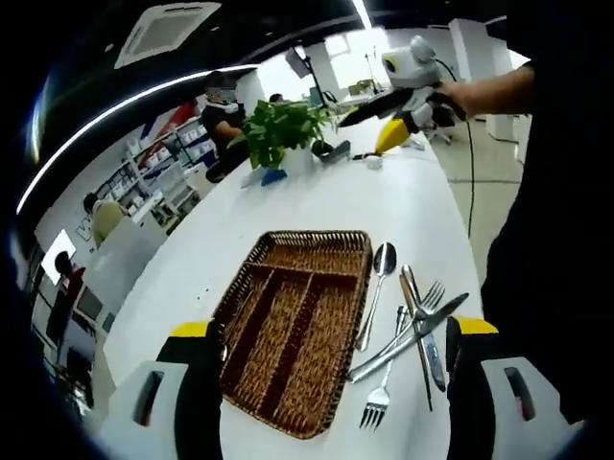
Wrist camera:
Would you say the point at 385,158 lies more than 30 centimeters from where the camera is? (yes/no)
Yes.
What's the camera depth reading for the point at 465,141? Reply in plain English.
The camera is separated from the point at 465,141 by 221.6 centimeters.
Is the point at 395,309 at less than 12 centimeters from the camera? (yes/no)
No.
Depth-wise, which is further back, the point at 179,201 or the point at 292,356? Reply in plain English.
Between the point at 179,201 and the point at 292,356, the greater distance from the camera belongs to the point at 179,201.
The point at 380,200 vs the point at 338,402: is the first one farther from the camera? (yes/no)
Yes.
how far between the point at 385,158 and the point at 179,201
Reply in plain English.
The point at 385,158 and the point at 179,201 are 266.4 centimeters apart.
